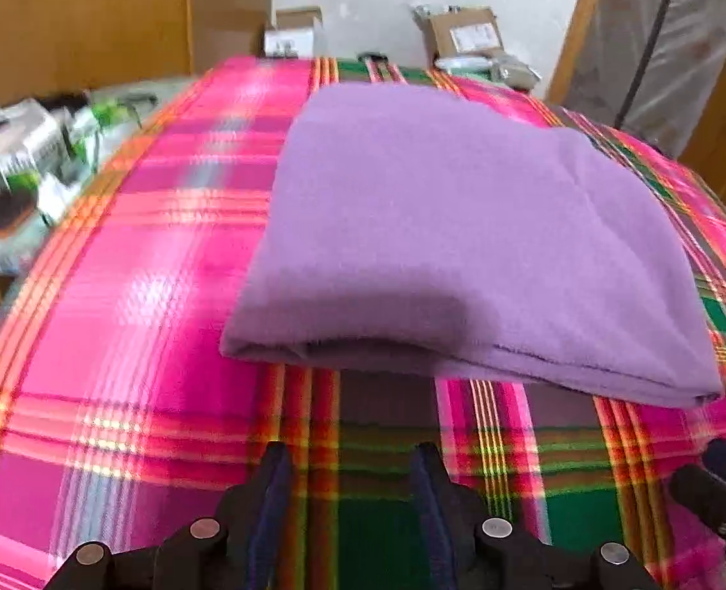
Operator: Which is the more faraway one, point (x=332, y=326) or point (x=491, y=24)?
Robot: point (x=491, y=24)
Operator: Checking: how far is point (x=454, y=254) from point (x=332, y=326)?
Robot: 0.058 m
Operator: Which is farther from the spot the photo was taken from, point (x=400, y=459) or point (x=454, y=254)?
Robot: point (x=454, y=254)
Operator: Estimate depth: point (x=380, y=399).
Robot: 0.145 m
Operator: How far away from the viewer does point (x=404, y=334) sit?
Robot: 0.142 m
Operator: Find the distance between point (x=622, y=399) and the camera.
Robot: 0.158 m
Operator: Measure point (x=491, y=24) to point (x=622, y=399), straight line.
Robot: 1.177 m
